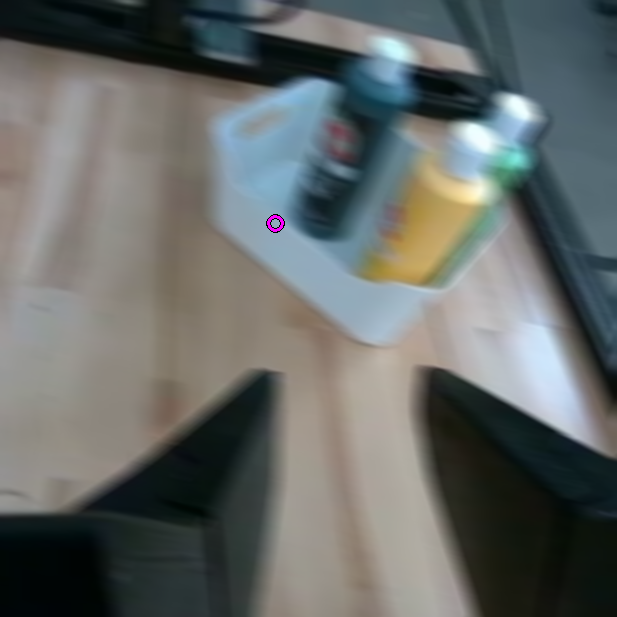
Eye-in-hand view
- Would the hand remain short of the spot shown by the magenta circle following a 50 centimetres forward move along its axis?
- no
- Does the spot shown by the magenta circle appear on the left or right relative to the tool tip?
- left
